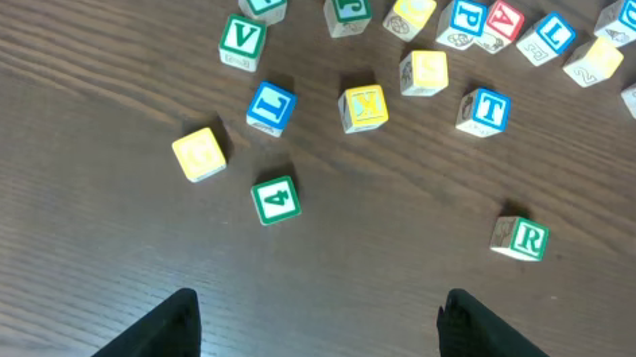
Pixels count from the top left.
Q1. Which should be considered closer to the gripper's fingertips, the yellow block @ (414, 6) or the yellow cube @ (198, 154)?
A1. the yellow cube

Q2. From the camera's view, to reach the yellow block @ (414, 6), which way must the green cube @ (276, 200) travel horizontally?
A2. right

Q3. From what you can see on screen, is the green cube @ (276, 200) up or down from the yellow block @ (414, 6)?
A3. down

